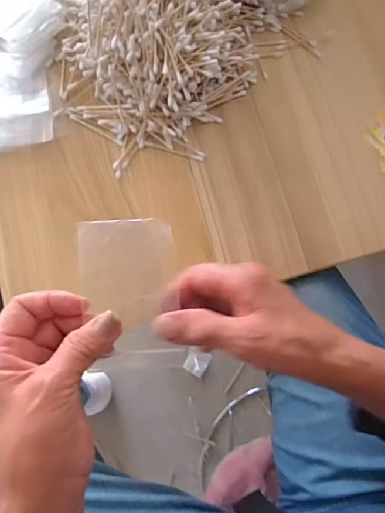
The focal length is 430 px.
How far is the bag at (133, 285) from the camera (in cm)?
30.8
